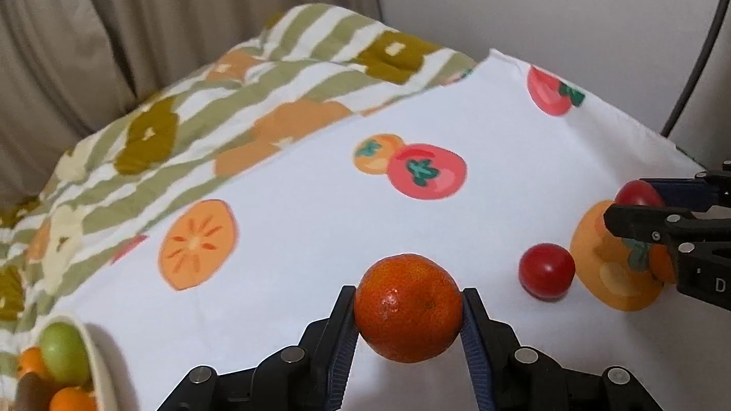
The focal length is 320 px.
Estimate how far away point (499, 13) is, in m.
0.730
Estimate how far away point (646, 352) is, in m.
0.142
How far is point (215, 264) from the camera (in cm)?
20.1
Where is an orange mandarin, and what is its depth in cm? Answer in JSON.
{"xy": [407, 308], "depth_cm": 9.5}
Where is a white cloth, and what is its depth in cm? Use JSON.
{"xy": [309, 312], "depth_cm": 17.9}
